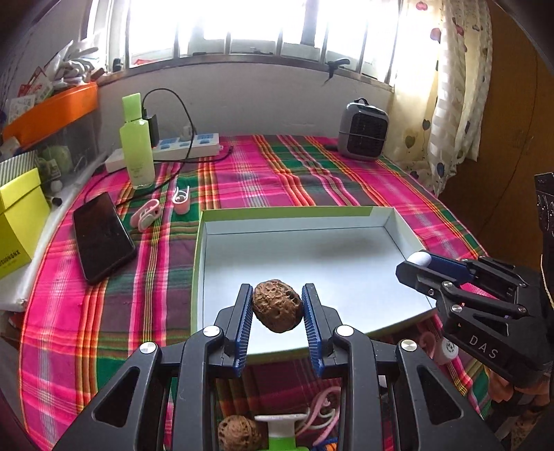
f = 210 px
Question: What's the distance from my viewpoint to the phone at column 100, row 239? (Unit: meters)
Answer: 0.196m.

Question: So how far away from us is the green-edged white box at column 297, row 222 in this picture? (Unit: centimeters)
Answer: 24.3cm.

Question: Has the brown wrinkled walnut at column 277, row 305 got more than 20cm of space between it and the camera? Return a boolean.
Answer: False

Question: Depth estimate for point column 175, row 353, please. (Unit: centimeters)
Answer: 6.4cm.

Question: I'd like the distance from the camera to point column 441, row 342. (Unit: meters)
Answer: 0.142m.

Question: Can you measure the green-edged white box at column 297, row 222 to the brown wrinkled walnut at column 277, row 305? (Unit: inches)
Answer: 6.0in.

